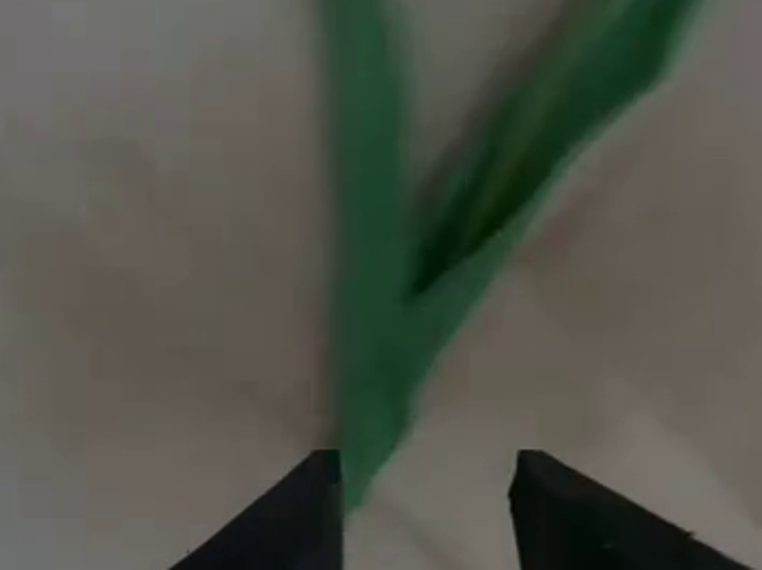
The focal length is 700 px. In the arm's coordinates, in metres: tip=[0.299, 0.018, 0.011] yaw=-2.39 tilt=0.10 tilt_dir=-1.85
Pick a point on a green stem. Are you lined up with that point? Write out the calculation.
Green stem: at (369, 291)
Where the gripper would land: (415, 422)
Gap right in the picture ~ -0.009 m
Gap up in the picture ~ 0.025 m
Picture right, in the arm's axes = (cos(yaw), sin(yaw)) = (cos(-2.39), sin(-2.39)) = (-0.731, -0.683)
Picture up, in the arm's axes = (-sin(yaw), cos(yaw)) = (0.683, -0.731)
Move = gap right * picture right + gap up * picture up = -0.009 * (-0.731, -0.683) + 0.025 * (0.683, -0.731) = (0.024, -0.012) m
New position = tip + move = (0.299, 0.018) + (0.024, -0.012) = (0.323, 0.006) m
Distance to move = sqrt(0.024**2 + (-0.012)**2) = 0.027 m
Lined up (within 0.02 m)? 0.027 >= 0.02, so no
